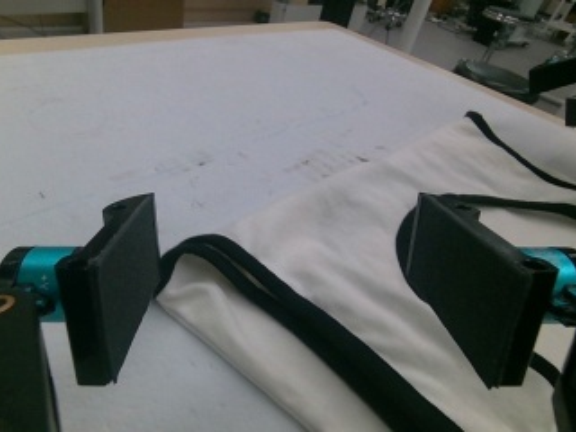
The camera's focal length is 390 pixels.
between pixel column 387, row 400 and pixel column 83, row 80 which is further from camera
My answer is pixel column 83, row 80.

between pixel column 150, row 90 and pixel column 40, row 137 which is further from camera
My answer is pixel column 150, row 90.

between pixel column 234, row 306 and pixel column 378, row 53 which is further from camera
My answer is pixel column 378, row 53.

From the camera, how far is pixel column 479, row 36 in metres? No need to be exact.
Maybe 3.25 m.

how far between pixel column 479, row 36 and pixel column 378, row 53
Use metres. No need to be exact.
Close to 3.24 m.

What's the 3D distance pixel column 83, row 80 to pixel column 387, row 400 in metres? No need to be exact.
It comes to 0.31 m.

